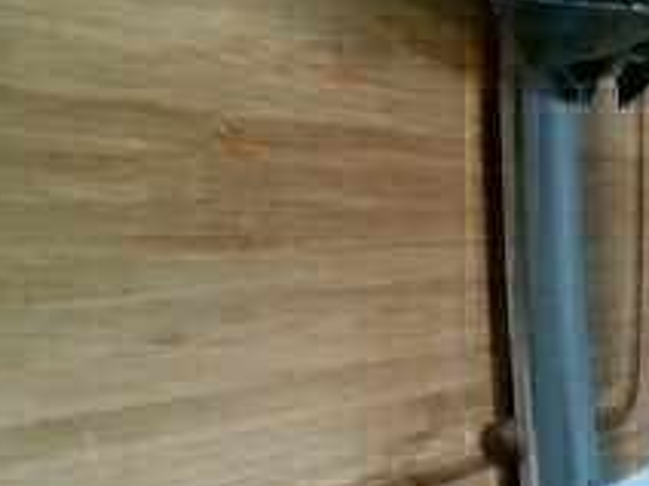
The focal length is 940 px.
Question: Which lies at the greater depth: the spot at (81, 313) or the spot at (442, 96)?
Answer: the spot at (442, 96)

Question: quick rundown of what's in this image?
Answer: A blurry close-up of a light brown wood-grain surface with a long blue-grey strip running down the right side and a dark object in the top right corner.

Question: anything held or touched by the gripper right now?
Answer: Can't tell from this view

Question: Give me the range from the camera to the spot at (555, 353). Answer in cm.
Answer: 18.6 centimeters

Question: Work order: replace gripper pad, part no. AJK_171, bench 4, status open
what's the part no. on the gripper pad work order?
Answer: AJK_171

